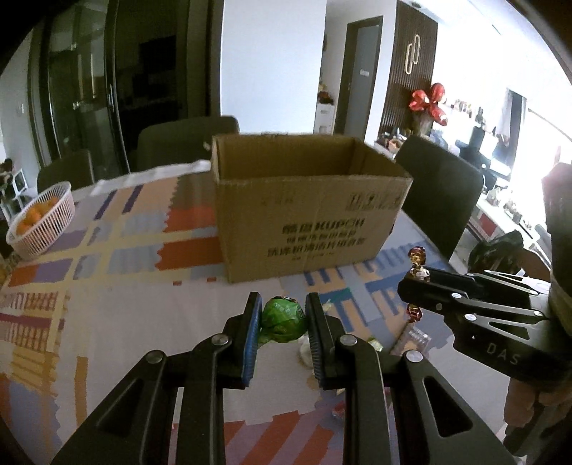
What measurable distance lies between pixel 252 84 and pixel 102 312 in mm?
1318

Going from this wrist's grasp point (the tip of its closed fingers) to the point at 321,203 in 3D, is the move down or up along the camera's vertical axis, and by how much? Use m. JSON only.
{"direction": "up", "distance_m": 0.076}

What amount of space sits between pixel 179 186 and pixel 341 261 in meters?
0.406

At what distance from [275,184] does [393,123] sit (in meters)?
2.685

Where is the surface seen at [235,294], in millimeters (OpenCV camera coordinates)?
(-62, 66, 275)

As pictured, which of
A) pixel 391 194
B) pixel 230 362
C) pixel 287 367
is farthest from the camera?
pixel 391 194

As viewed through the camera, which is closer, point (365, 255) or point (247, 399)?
point (247, 399)

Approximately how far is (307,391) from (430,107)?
9.408ft

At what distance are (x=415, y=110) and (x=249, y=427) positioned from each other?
9.581 feet

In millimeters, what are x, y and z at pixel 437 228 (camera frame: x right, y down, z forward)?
(539, -51, 630)

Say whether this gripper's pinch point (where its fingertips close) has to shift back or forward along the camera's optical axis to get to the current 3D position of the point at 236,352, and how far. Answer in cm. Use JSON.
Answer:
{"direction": "back", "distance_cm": 5.5}

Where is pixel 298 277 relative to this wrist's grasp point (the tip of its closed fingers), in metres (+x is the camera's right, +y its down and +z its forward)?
(0.021, 0.012, 0.172)

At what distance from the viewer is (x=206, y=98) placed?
1.102 meters

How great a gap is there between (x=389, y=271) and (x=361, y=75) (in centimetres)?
345.4

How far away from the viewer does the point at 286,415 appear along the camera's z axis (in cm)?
16.9

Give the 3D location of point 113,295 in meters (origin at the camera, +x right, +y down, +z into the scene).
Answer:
(-0.250, 0.077, 0.245)

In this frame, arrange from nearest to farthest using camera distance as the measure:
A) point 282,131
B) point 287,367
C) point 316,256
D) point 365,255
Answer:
point 287,367 → point 316,256 → point 365,255 → point 282,131

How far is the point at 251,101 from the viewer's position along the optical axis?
1110 millimetres

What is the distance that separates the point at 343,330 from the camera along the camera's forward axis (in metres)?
0.090

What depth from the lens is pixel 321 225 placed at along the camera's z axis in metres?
0.246

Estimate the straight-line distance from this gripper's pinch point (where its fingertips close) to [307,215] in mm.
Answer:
120

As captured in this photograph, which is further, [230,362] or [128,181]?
[128,181]

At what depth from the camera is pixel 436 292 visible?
4.63 inches

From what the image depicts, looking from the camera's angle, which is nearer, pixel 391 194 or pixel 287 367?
pixel 287 367

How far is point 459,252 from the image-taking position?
1483mm

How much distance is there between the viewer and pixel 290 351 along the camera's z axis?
22.4 centimetres

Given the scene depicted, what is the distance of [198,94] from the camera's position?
3.650 ft
